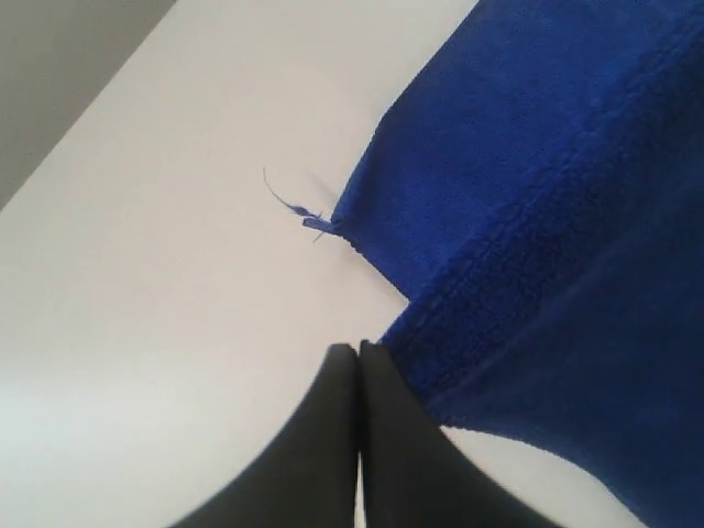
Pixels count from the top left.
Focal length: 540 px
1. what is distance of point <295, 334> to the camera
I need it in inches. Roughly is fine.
13 in.
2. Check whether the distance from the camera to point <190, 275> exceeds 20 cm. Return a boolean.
True
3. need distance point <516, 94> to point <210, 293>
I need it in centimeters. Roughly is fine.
23 cm.
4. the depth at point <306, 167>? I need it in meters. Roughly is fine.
0.35 m.
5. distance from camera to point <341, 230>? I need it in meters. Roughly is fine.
0.32 m.
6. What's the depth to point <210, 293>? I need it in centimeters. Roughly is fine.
36 cm.
